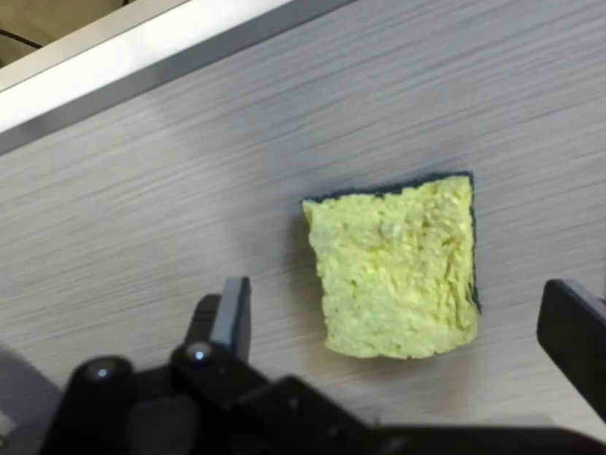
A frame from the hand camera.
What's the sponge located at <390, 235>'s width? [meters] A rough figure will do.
roughly 0.05 m

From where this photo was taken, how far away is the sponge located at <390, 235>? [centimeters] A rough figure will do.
It's 16 cm away.

